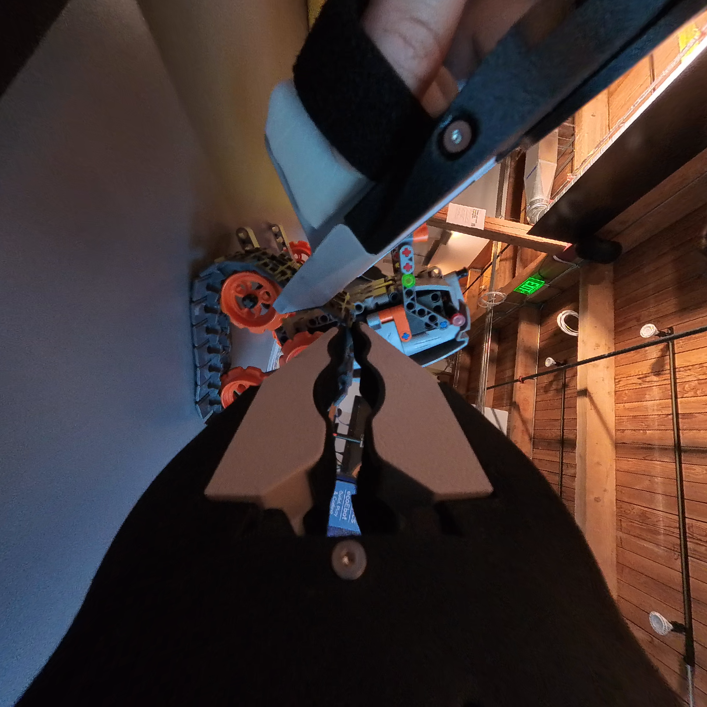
(1) From the camera's point of view, how much farther is the spot at column 237, row 55 than the spot at column 301, row 435?
Solution: about 2.3in
(2) From the camera's point of view, how much farther is the spot at column 634, row 84 than the spot at column 642, row 469?
Solution: about 30.6in
(3) Please report the distance between the lens and the spot at column 679, row 232.
Solution: about 107.6in
(4) How far apart, point to point, are the spot at column 642, row 469 and the spot at column 679, row 232?
Solution: about 85.9in
(5) How far into the scene is the spot at column 288, row 356, counting from the camera?
Solution: about 6.2in
(6) Estimate how far from the lens the spot at column 431, row 165 is.
Solution: about 2.7in
(7) Distance between the spot at column 301, row 435 and the spot at column 288, row 356 please
Solution: about 3.3in
